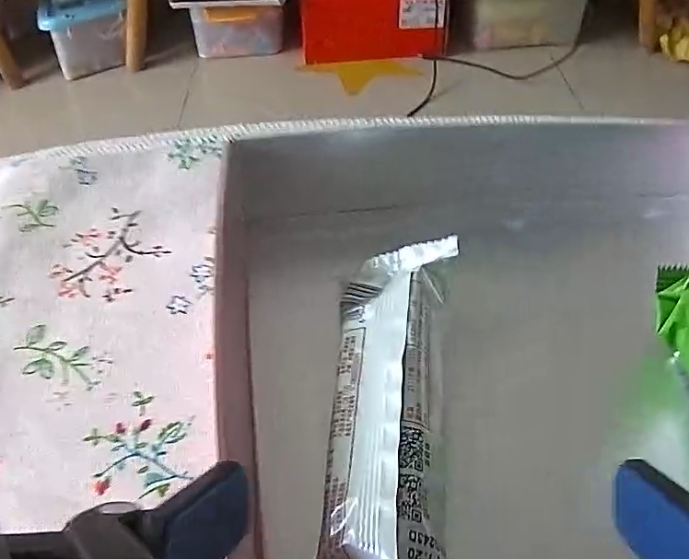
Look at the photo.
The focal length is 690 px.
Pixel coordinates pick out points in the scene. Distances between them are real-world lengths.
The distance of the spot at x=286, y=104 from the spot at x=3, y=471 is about 64.7 cm.
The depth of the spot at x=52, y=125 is 77.2 cm.
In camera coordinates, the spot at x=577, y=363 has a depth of 19.6 cm.
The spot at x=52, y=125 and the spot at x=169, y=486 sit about 72.0 cm from each other.
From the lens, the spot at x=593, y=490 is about 16.8 cm away.
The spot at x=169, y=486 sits 17.0 cm from the camera.
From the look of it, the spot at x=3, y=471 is 17.2 cm from the camera.
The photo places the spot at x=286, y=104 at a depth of 76.7 cm.
